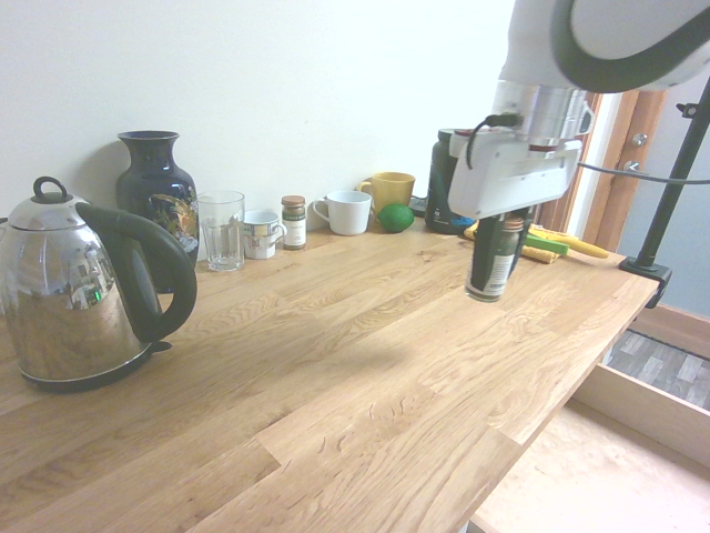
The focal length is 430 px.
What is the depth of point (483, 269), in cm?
50.9
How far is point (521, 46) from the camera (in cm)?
40.9
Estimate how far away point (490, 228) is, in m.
0.48
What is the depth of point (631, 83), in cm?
30.1
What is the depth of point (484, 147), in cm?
40.4
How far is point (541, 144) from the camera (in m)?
0.44
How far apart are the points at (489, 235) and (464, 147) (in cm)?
11.3
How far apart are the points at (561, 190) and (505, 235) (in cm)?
8.7
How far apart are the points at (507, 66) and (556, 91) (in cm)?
5.7
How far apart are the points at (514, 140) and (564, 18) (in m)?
0.12
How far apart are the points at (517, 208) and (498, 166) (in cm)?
11.5
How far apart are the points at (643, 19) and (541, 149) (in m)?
0.17
